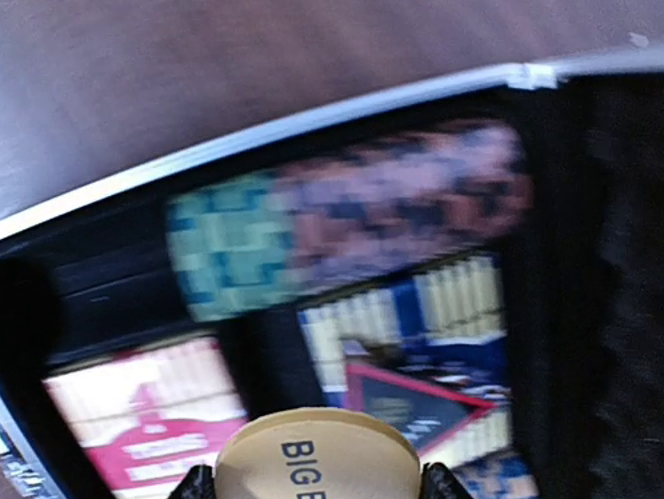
greater camera distance (the surface at (375, 311), the surface at (462, 462)) = The surface at (462, 462).
the surface at (111, 138) depth = 5.5 inches.
foreground pick, the surface at (58, 14) vs the surface at (598, 11) = The surface at (58, 14).
the surface at (538, 356) z distance from camera = 5.8 inches.
the surface at (216, 374) depth (from camera) = 5.6 inches.
measured distance the surface at (598, 11) to the surface at (462, 462) = 7.9 inches.
Euclidean distance the surface at (375, 311) to the surface at (111, 138) = 4.2 inches.
